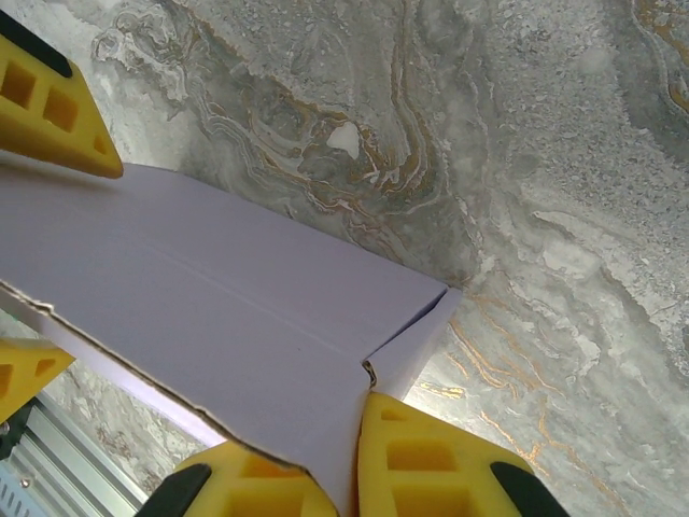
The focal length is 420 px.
Tell me the distance from the camera to the spot at column 648, row 274. I need it in cm. Tell me briefly.
18.8cm.
Going by depth from the camera, is the spot at column 270, row 18 the nearer one relative to the spot at column 584, row 404?
no
What's the camera's distance to the spot at column 399, row 113 (cm)? Tell me briefly.
About 22.9cm from the camera.
What's the distance from my viewpoint to the spot at column 328, row 106 (cm)? Tell me briefly.
Around 24.4cm.
